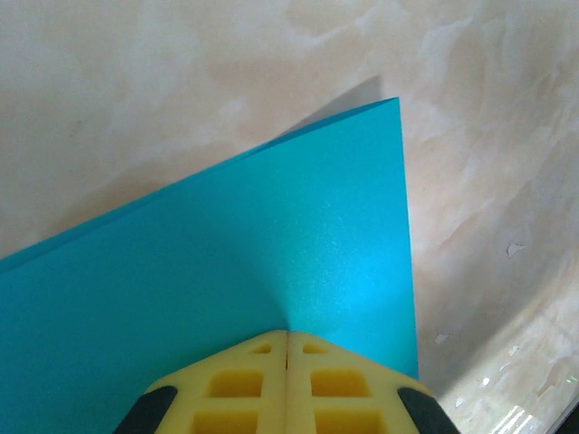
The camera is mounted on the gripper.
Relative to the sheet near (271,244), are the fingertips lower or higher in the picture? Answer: lower
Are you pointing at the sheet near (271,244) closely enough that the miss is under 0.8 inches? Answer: no
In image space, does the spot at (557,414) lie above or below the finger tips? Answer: below
